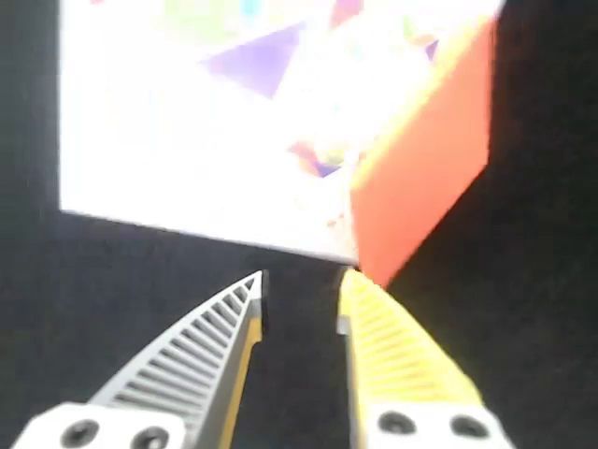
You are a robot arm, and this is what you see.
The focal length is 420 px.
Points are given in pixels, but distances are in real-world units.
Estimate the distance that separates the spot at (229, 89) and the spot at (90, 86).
1.4 inches.
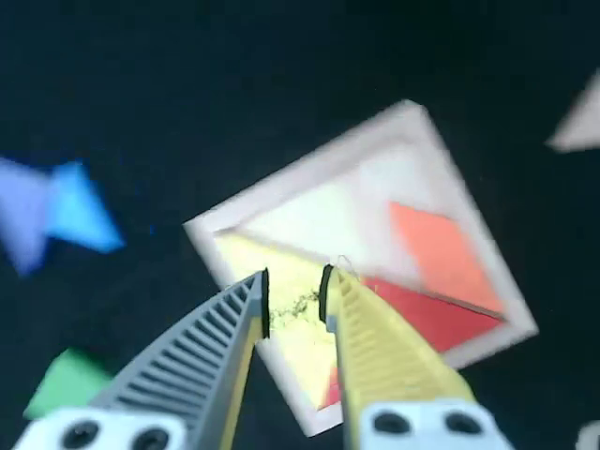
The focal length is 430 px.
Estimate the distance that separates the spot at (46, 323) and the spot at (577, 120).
10.8 inches.
